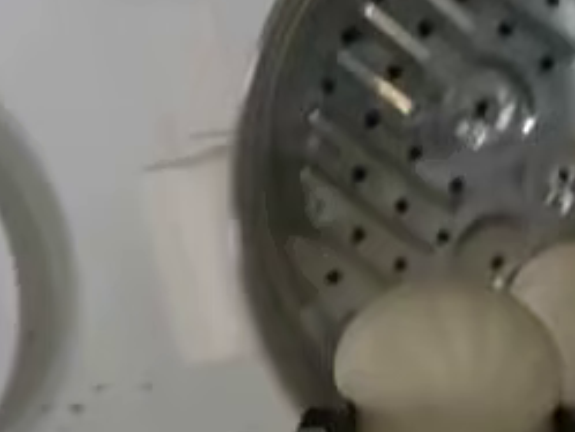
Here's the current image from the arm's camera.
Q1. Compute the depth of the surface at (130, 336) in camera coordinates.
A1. Around 52.3 cm.

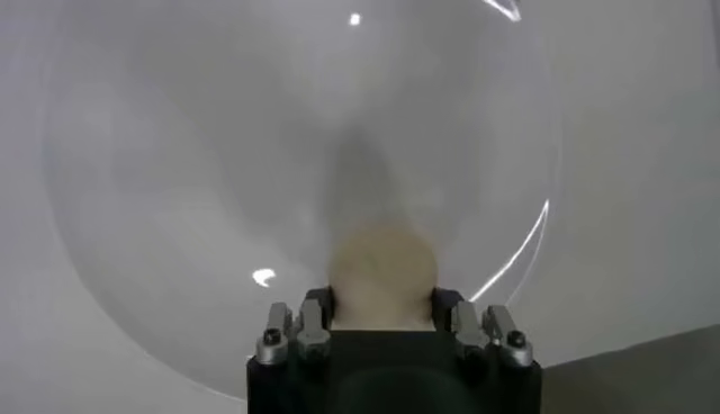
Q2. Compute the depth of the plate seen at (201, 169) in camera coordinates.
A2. Around 23.8 cm.

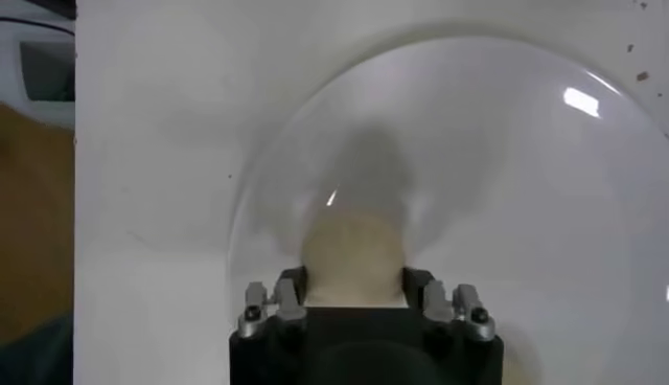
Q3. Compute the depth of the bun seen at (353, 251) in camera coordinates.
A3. Around 23.1 cm.

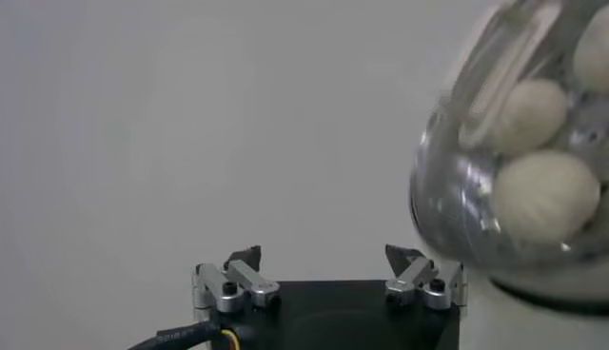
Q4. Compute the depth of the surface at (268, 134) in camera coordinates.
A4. Around 55.6 cm.

